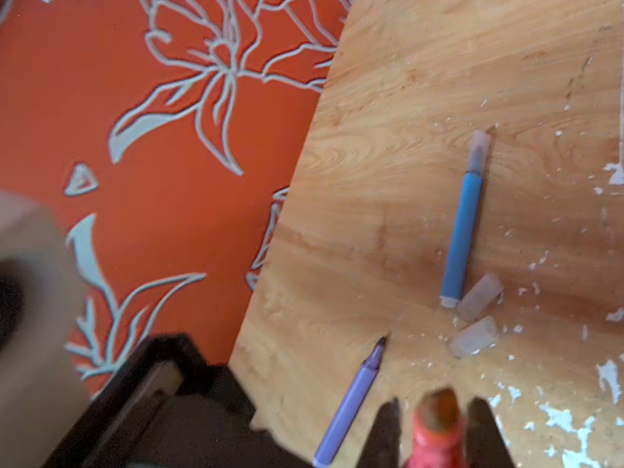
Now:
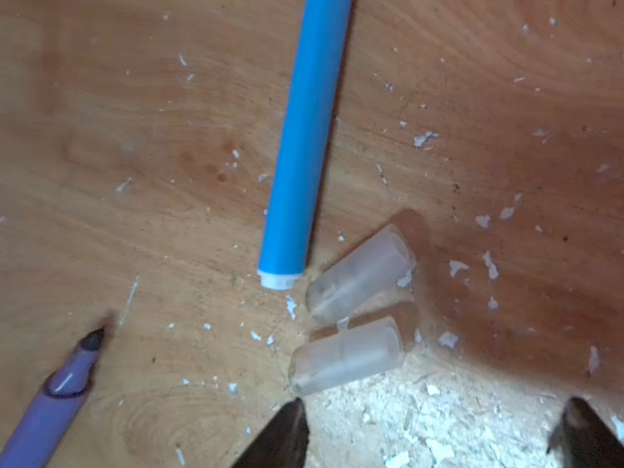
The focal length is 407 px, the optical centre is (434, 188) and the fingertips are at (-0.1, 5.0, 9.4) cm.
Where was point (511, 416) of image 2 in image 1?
[546, 369]
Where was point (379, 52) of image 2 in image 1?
[493, 199]
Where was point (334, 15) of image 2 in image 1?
[472, 187]
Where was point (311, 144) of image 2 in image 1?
[462, 240]
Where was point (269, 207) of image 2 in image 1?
[445, 269]
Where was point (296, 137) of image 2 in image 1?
[457, 238]
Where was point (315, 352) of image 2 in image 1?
[459, 334]
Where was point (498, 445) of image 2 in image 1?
[540, 387]
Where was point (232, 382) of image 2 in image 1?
[430, 362]
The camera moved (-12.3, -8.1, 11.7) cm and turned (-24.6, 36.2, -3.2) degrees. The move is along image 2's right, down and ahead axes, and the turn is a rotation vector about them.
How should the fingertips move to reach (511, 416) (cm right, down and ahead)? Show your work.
In image 1: (546, 369)
Lens distortion: small
With the camera's turn undone = (546, 369) rotated by (24.6, -36.2, 3.2) degrees = (272, 179)
Shift in x = 272 - 511 = -239 px
Pixels from centre = 272 - 434 = -162 px
Depth = (focal length * move right - pixels from centre * move ahead) / shift = (407 * (-12.3) - (-162) * 11.7) / (-239) = (-5006.1 - (-1895.4)) / (-239) = -3110.7 / (-239) = 13.0 cm
Right of the camera ≈ 2.5 cm
Down from the camera ≈ 6.8 cm
Offset = (right, down, depth) - fingertips = (2.5, 6.8, 13.0) - (-0.1, 5.0, 9.4) = (2.6, 1.8, 3.6) cm
Would closing now pinch that exact spot? no
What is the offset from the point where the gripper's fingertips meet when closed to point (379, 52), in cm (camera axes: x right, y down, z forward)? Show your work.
In image 1: (493, 199)
Lens distortion: small
With the camera's turn undone = (493, 199) rotated by (24.6, -36.2, 3.2) degrees = (211, -7)
Shift in x = 211 - 379 = -168 px
Pixels from centre = 211 - 434 = -223 px
Depth = (focal length * move right - pixels from centre * move ahead) / shift = (407 * (-12.3) - (-223) * 11.7) / (-168) = (-5006.1 - (-2609.1)) / (-168) = -2397 / (-168) = 14.3 cm
Right of the camera ≈ -1.9 cm
Down from the camera ≈ -4.5 cm
Offset = (right, down, depth) - fingertips = (-1.9, -4.5, 14.3) - (-0.1, 5.0, 9.4) = (-1.8, -9.5, 4.9) cm
Would closing now pinch that exact spot? no
